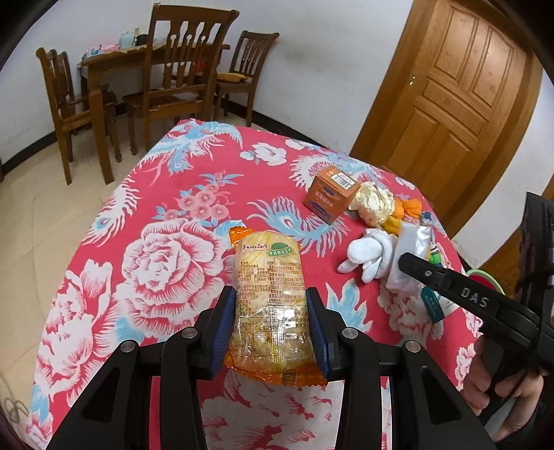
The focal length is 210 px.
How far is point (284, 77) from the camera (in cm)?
138.4
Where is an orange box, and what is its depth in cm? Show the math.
Position in the image: (333, 189)
Edges: (312, 181), (347, 206)
Span in the image = sqrt((347 - 312)^2 + (206 - 181)^2) = 43 px
Actual span ≈ 4.8 cm
Distance from the camera = focal length * actual span / span in the image = 210 * 4.8 / 43 = 23.4 cm
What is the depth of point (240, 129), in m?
0.375
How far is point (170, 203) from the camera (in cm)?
21.2
